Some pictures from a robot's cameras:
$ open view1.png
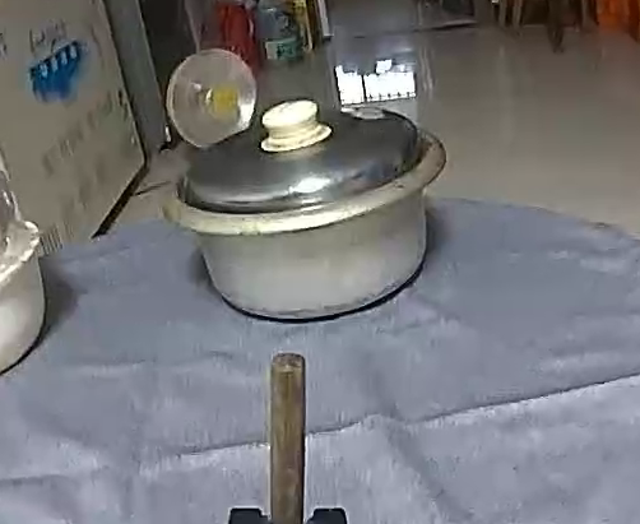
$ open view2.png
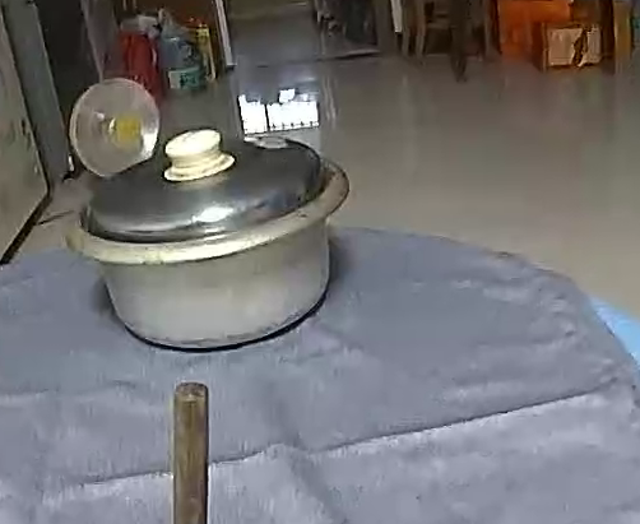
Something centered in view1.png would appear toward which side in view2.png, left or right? left
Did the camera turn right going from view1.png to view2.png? yes
